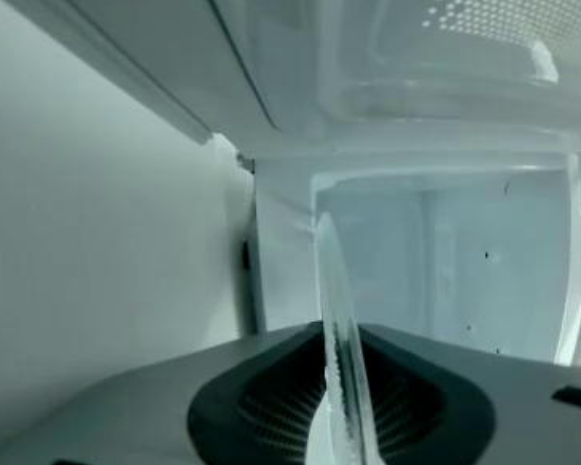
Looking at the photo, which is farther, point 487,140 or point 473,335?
point 473,335

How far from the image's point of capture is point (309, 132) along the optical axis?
84 millimetres

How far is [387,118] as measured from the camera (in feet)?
0.23

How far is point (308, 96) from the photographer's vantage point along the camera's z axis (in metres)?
0.06

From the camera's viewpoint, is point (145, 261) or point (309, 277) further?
point (309, 277)

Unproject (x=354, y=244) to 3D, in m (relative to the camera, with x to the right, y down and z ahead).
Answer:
(0.101, 0.020, 0.376)

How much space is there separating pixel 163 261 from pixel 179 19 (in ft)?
0.25

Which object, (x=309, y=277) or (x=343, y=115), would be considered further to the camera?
(x=309, y=277)

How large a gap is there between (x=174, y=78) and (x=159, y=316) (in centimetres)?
7.5

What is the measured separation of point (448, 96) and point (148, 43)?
0.08 m

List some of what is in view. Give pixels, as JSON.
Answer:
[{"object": "clear glass turntable plate", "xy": [341, 336]}]

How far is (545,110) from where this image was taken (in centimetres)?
5.3

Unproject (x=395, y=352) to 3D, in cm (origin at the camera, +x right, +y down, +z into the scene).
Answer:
(3.4, 4.2, 7.4)

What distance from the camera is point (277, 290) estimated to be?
125 millimetres

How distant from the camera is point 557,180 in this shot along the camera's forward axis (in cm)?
10.2

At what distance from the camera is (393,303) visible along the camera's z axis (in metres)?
0.38

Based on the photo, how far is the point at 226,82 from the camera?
0.05 metres

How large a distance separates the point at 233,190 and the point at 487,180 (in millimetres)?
233
